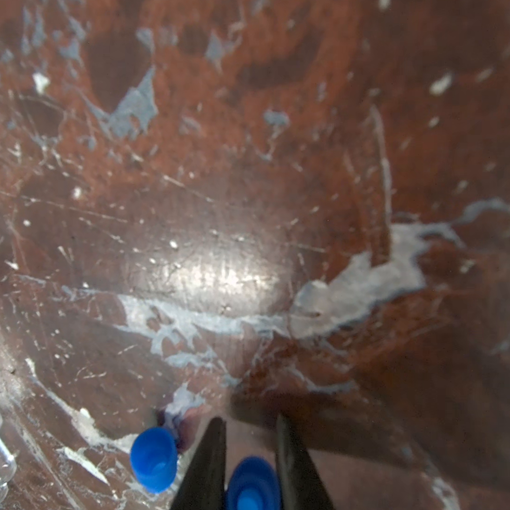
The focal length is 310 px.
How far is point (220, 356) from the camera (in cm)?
9.2
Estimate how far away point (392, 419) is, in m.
0.080
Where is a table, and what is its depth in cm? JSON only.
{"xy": [440, 115], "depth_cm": 5.1}
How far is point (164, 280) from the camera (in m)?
0.087
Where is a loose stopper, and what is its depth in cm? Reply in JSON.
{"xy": [152, 458], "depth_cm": 10.8}
